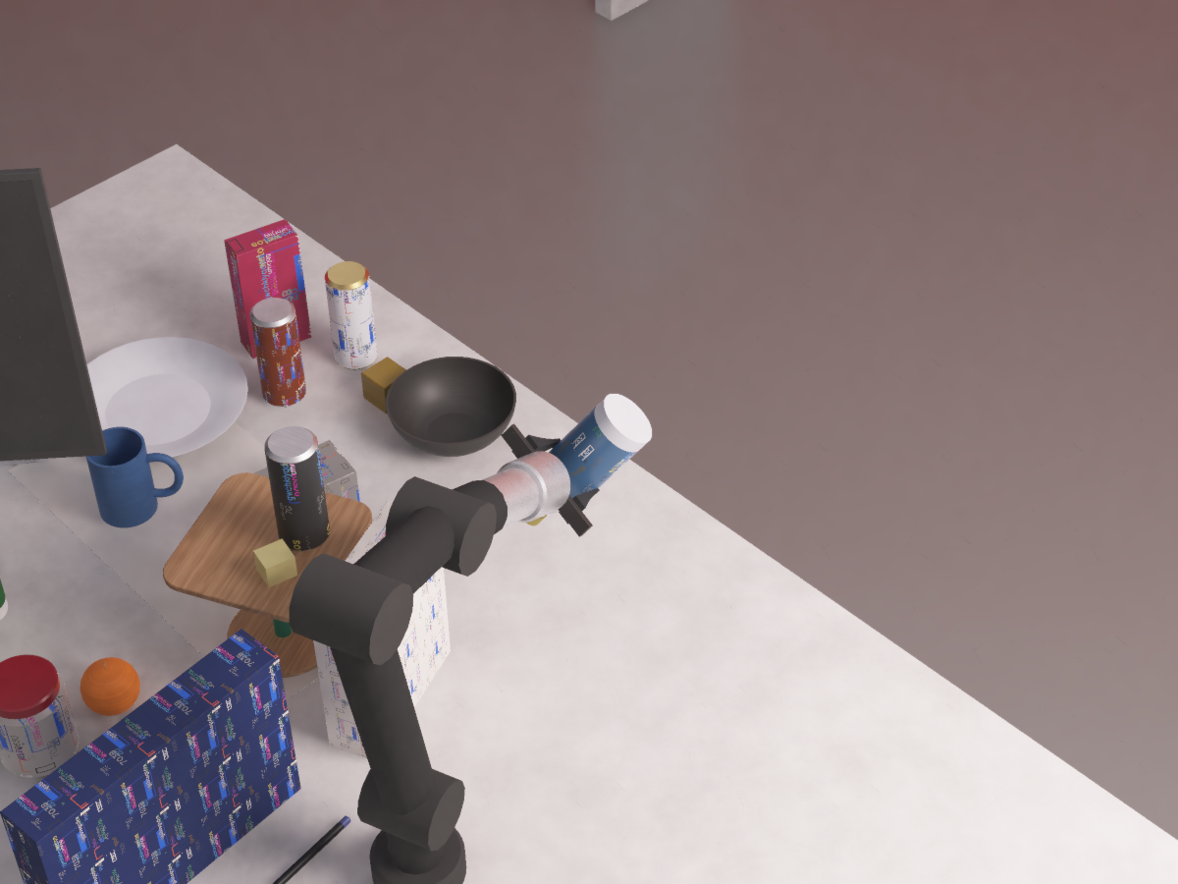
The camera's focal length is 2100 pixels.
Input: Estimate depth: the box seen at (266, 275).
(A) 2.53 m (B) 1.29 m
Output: A
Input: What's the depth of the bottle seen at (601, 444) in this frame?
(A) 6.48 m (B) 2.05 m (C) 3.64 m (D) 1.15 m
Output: B
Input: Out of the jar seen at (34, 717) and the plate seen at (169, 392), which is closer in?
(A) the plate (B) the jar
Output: B
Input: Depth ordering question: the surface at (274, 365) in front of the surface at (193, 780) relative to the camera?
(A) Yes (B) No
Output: B
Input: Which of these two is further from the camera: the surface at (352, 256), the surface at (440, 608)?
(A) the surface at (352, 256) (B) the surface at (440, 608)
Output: A
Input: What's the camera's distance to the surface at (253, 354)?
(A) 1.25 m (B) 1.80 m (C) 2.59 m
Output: C
